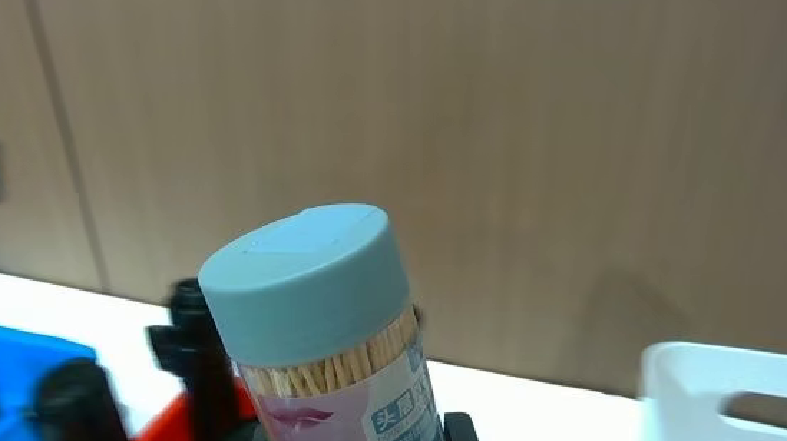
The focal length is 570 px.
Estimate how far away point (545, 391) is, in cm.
51.0
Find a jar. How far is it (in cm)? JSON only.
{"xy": [307, 297], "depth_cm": 11.0}
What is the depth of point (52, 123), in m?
0.609
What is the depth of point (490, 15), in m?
0.408
